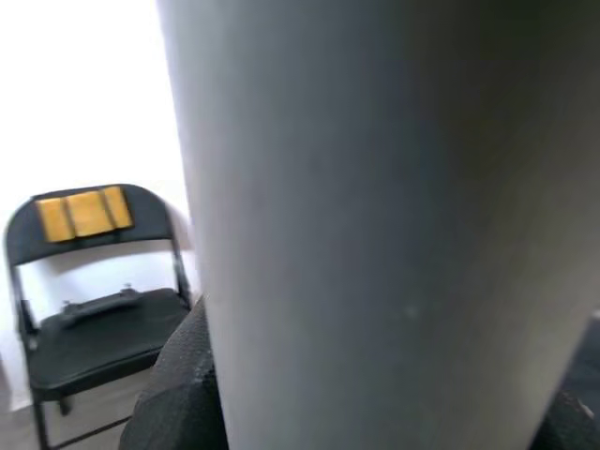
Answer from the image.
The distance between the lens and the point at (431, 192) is 4.4 centimeters.
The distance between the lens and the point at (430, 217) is 4.5 centimeters.
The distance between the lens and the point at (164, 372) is 6.3 centimeters.
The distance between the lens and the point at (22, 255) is 92.4 centimeters.
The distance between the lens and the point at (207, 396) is 6.0 centimeters.
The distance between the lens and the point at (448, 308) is 4.9 centimeters.
